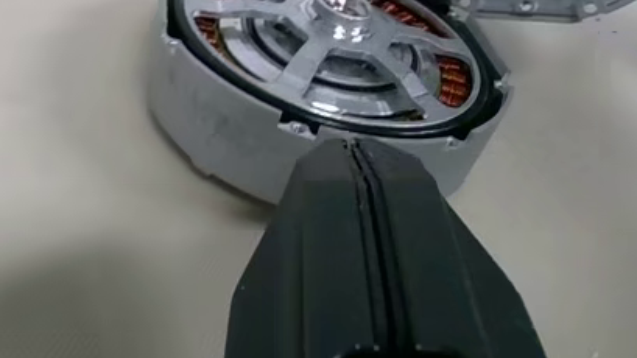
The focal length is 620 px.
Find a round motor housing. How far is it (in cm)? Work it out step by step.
Position in the image: (293, 44)
Edges: (152, 46), (502, 110)
Size in pixels = sqrt((502 - 152)^2 + (110 - 46)^2) = 356 px
Physical size: about 8.7 cm
Distance = focal length * physical size / size in pixels = 620 * 8.7 / 356 = 15.2 cm
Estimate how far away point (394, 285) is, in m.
0.062
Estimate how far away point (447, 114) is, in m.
0.148
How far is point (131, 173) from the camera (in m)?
0.148
